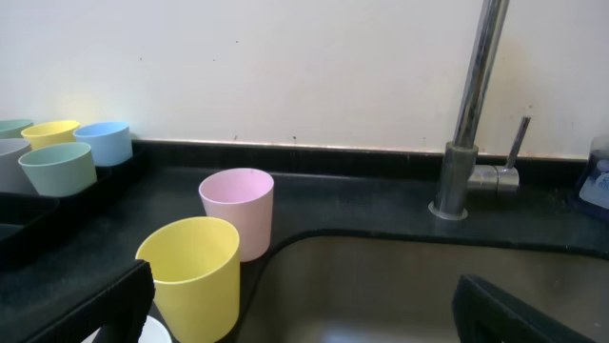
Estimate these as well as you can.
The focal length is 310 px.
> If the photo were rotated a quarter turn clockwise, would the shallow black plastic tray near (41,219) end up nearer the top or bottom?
top
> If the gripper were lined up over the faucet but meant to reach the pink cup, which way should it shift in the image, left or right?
left
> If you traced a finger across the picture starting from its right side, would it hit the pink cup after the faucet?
yes
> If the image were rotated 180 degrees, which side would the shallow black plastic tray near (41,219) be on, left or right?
right
